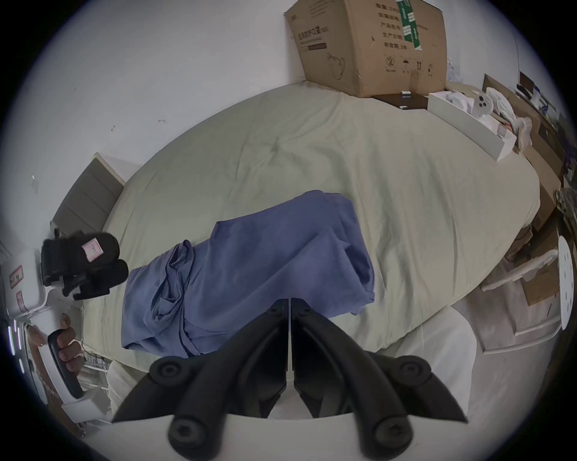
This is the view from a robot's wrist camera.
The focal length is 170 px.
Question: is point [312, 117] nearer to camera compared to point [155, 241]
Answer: Nope

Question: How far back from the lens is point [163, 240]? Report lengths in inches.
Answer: 12.1

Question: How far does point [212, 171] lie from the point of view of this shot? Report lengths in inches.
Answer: 15.2

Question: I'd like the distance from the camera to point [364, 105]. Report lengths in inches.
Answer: 15.6

